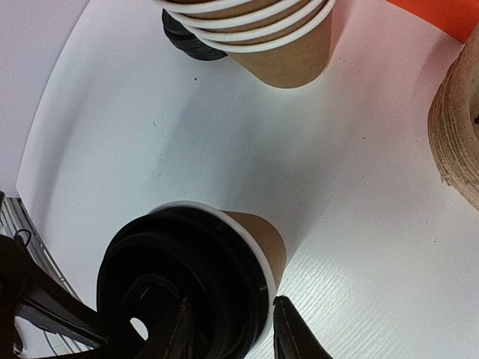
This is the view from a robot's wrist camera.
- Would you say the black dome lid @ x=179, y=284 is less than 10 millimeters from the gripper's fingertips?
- no
